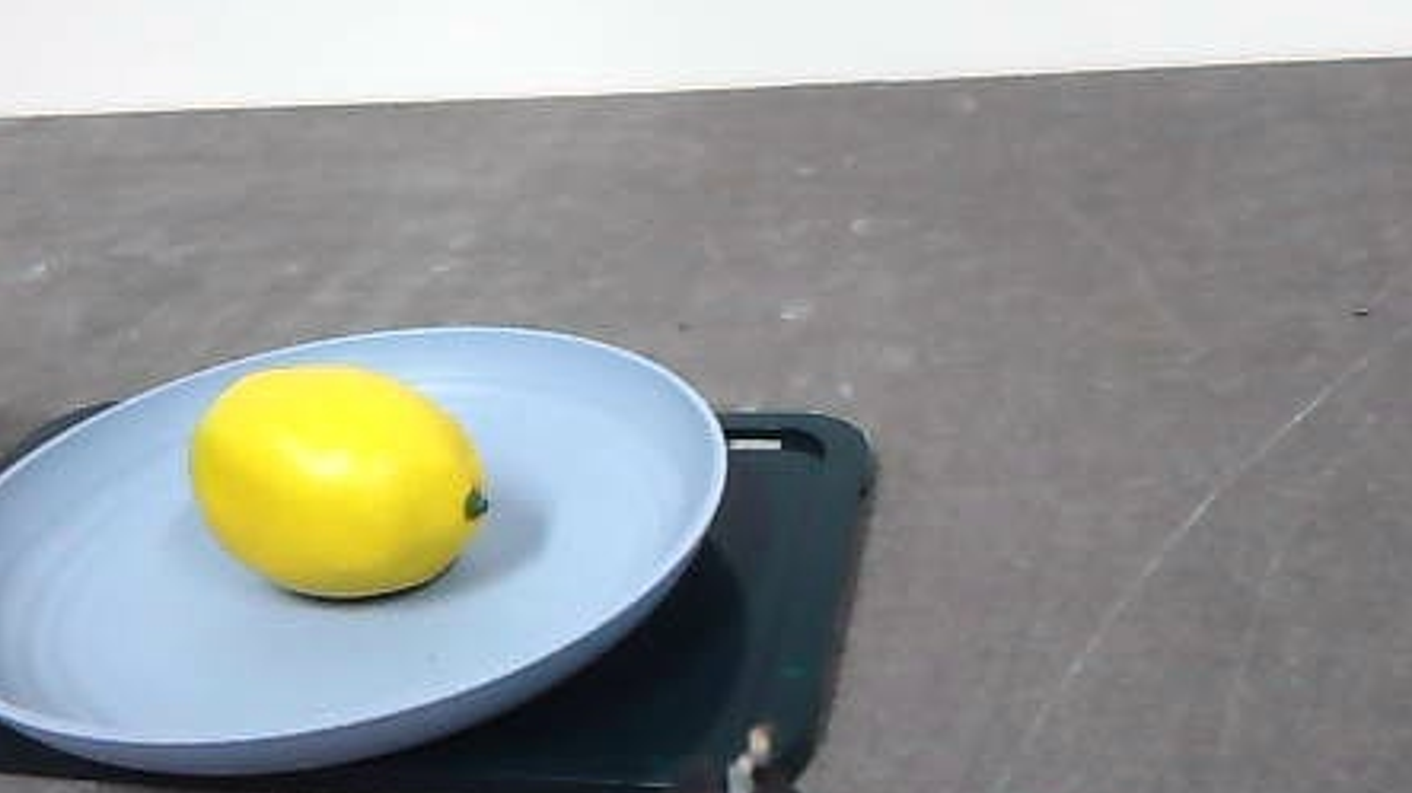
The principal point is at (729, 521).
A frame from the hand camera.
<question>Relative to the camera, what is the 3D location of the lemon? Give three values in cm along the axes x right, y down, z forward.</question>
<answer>(-9.1, -1.0, 33.7)</answer>
